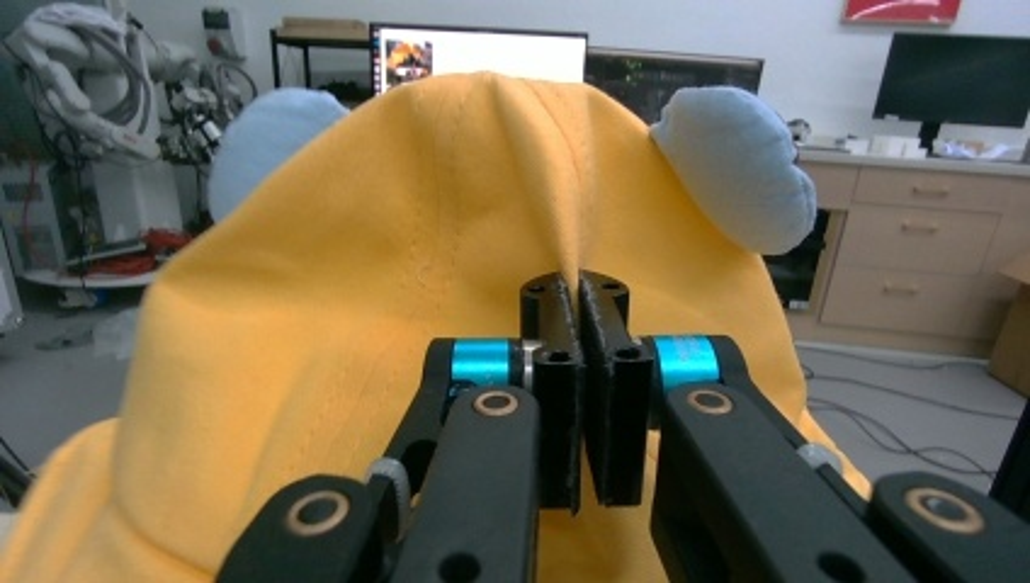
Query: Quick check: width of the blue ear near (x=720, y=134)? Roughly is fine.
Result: Approximately 3 cm
